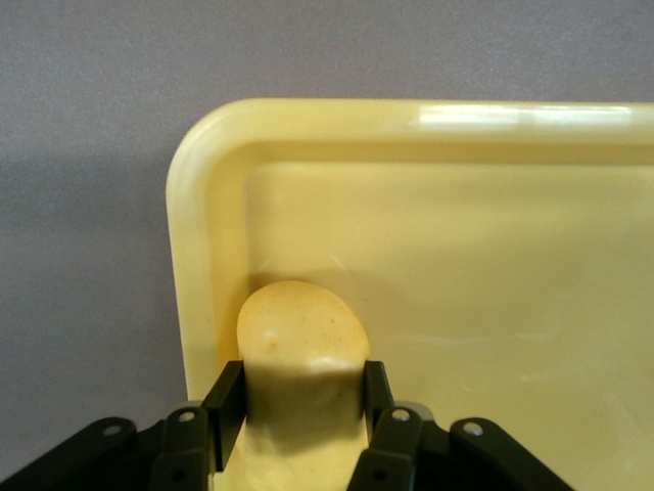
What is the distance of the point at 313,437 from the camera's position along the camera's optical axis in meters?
0.137

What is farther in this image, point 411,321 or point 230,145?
point 411,321

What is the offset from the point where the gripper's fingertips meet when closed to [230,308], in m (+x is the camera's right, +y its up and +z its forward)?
(-0.036, 0.035, 0.019)

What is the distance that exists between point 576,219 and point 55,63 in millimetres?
234

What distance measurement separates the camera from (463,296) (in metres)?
0.190

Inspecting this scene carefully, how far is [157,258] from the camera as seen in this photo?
184 mm

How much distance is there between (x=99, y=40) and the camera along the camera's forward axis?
0.158m

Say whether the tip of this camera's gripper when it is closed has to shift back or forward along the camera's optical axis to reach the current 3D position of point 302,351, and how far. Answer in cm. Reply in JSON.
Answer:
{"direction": "back", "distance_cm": 3.0}

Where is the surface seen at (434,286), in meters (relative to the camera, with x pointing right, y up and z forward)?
(0.050, -0.018, 0.189)

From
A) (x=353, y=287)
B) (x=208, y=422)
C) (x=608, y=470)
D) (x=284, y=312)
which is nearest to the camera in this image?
(x=208, y=422)

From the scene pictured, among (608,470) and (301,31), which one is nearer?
(301,31)

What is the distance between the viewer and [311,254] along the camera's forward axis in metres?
0.185

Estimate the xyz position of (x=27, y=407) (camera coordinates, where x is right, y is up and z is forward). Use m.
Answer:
(-0.156, -0.081, 0.202)

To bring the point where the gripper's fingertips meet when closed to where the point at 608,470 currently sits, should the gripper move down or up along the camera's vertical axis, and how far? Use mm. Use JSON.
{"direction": "down", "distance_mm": 57}

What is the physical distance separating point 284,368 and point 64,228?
0.124 m

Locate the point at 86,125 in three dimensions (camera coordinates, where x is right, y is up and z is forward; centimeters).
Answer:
(-10.3, 5.3, 16.6)

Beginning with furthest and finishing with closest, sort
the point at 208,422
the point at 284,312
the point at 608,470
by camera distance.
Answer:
1. the point at 608,470
2. the point at 284,312
3. the point at 208,422

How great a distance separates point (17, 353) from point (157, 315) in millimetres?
74

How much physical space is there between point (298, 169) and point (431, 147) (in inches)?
2.26

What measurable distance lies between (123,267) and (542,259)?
0.196 meters

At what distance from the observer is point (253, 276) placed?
18.7 cm

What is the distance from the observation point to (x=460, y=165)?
173 millimetres

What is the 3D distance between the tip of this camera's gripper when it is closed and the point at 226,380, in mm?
38

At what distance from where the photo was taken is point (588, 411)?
206 mm

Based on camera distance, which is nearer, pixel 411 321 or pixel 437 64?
pixel 437 64

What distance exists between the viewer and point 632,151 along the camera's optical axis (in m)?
0.167
